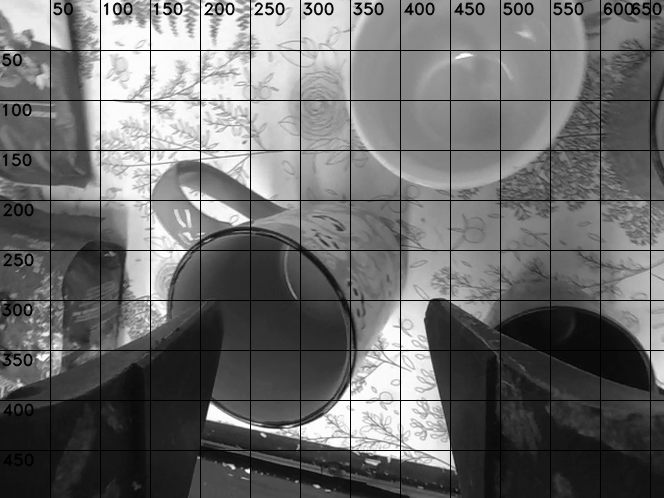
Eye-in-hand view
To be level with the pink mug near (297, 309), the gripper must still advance 0.08 meters.
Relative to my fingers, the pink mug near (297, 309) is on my left.
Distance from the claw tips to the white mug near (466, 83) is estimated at 0.16 meters.
